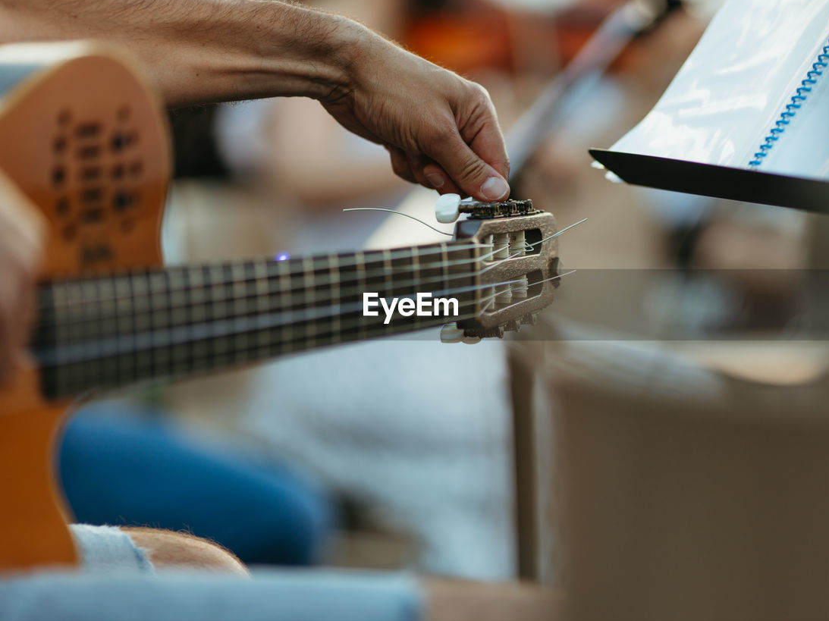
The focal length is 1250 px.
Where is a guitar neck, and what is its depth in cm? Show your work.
Position in the image: (237, 312)
Opposite edges: (31, 346), (474, 276)
Apparent size = sqrt((474 - 31)**2 + (346 - 276)**2) = 448 px
Actual size ~ 34.5 cm
Distance = focal length * actual size / apparent size = 1250 * 34.5 / 448 = 96.3 cm
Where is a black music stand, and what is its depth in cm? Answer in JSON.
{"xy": [739, 184], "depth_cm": 115.1}
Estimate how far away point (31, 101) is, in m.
0.900
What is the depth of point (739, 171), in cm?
113.3
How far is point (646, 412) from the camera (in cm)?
107.2
